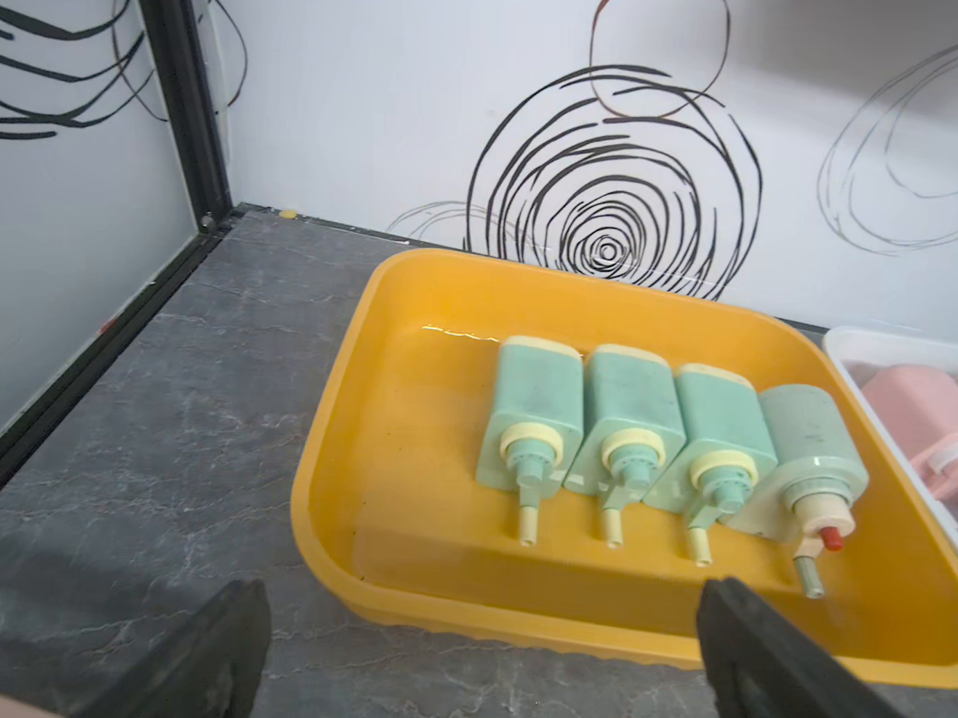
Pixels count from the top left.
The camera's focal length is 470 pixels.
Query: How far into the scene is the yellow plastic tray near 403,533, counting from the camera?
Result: 11.0 inches
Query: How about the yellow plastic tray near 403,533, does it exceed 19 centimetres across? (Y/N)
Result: Y
